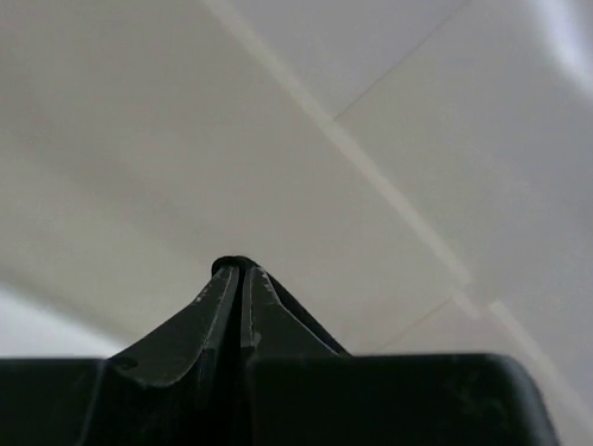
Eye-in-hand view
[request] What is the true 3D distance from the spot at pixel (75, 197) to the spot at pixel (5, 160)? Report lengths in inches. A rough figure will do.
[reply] Estimated: 4 inches.
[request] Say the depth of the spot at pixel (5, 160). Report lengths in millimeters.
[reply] About 590 millimeters from the camera.
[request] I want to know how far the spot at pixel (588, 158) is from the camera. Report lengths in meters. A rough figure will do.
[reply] 0.93 meters, roughly.
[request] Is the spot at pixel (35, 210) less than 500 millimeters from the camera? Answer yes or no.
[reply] No.
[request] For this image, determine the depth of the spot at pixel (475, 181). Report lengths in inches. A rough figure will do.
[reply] Looks like 35 inches.
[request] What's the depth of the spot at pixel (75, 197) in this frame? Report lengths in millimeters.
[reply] Roughly 652 millimeters.
